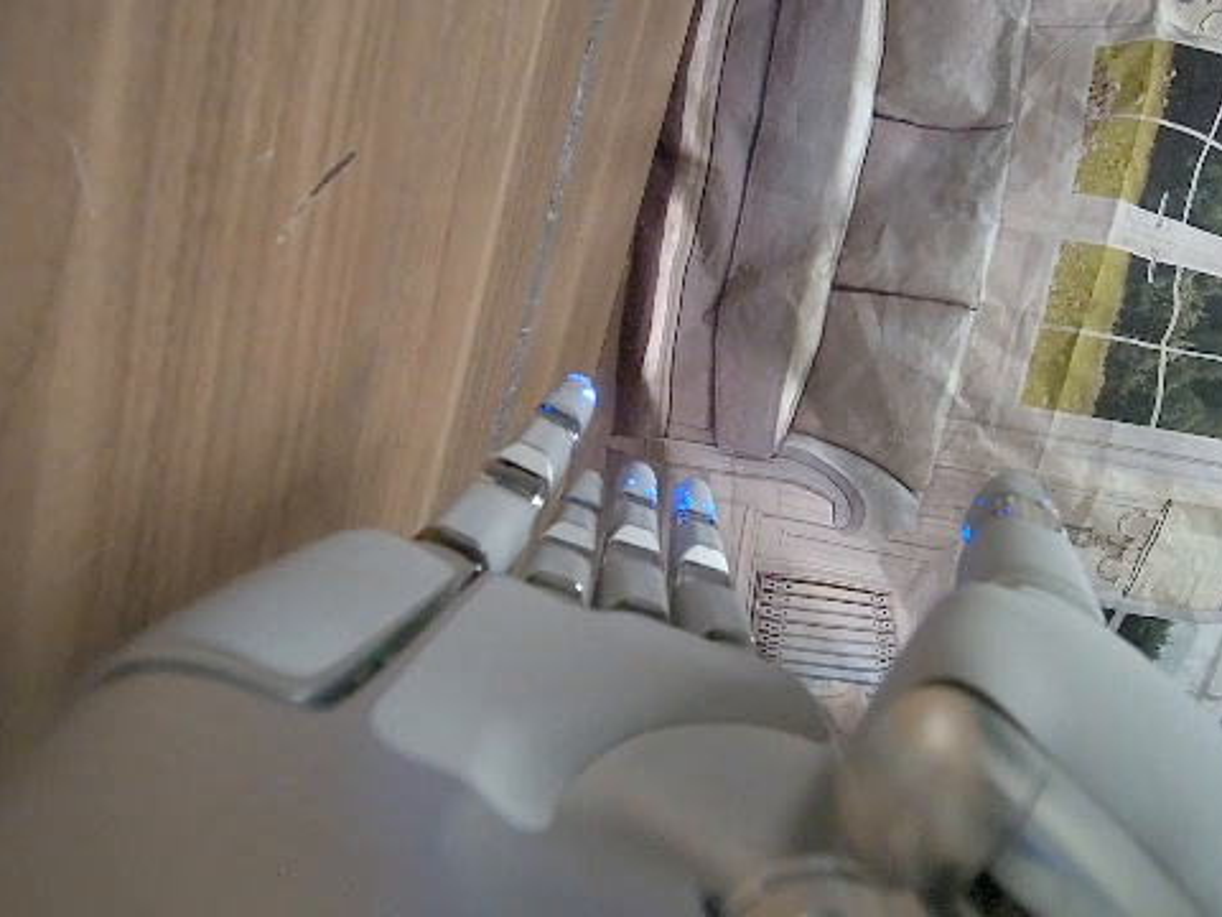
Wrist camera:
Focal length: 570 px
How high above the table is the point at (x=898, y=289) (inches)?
Approx. 11.0 in
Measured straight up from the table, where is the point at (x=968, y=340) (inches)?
Approx. 14.3 in
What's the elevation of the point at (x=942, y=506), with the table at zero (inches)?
Approx. 16.1 in
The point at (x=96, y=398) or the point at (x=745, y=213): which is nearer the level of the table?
The point at (x=96, y=398)
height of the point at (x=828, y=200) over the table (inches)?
Approx. 7.4 in
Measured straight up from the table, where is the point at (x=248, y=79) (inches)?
Approx. 0.0 in
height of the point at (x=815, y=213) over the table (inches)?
Approx. 7.0 in
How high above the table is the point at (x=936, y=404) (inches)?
Approx. 14.1 in
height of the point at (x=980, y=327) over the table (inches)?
Approx. 14.6 in
